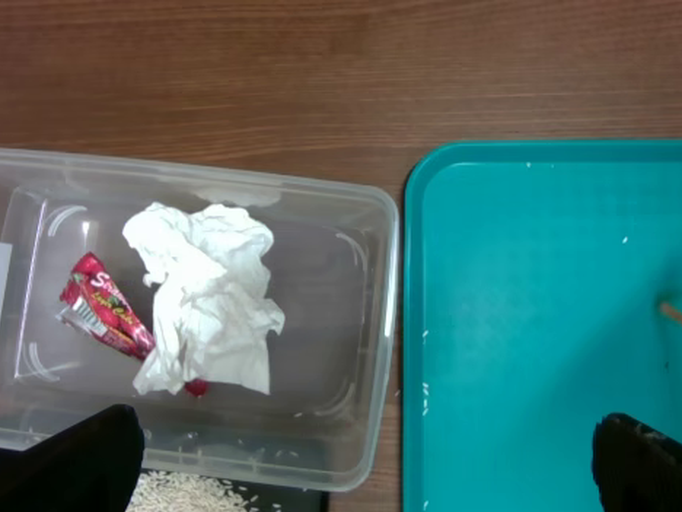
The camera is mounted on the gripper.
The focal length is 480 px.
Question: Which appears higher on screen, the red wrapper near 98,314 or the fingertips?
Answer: the red wrapper near 98,314

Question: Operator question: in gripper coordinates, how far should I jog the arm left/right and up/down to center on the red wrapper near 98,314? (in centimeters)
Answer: 20.4 to the left; 11.7 down

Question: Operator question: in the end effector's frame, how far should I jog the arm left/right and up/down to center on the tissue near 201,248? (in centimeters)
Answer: 12.5 to the left; 7.2 down

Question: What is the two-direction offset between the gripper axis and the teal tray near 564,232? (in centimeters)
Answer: 15.9 to the right; 7.5 down

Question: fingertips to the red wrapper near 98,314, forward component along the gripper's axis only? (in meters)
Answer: 0.229

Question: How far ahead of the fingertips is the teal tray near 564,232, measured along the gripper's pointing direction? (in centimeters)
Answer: 28.8

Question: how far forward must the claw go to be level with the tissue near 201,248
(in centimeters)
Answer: 24.9

